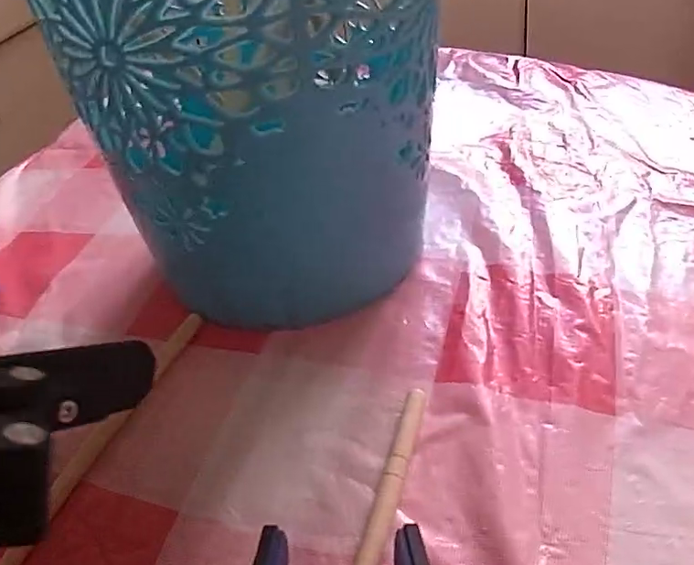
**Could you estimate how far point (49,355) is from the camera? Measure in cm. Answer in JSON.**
{"answer_cm": 11.0}

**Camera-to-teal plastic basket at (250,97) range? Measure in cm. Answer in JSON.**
{"answer_cm": 12.5}

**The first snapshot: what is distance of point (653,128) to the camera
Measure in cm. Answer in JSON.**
{"answer_cm": 26.9}

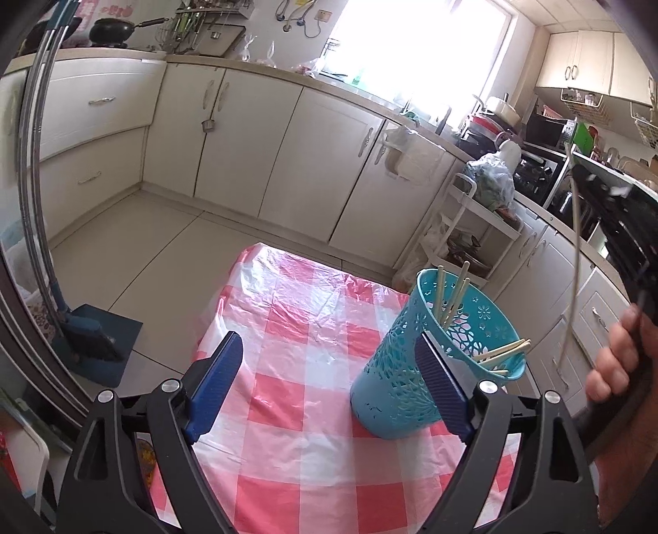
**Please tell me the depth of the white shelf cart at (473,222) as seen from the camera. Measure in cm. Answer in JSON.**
{"answer_cm": 110.1}

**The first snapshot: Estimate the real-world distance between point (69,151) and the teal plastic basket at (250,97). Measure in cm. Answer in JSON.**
{"answer_cm": 25.0}

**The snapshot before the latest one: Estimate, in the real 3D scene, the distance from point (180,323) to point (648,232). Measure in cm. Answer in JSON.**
{"answer_cm": 18.1}

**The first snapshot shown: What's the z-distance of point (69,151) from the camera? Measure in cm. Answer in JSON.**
{"answer_cm": 31.9}

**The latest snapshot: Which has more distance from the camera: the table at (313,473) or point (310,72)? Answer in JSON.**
{"answer": "point (310,72)"}

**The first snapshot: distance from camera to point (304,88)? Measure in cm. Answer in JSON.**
{"answer_cm": 12.7}

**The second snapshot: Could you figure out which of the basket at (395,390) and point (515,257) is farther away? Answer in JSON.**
{"answer": "point (515,257)"}

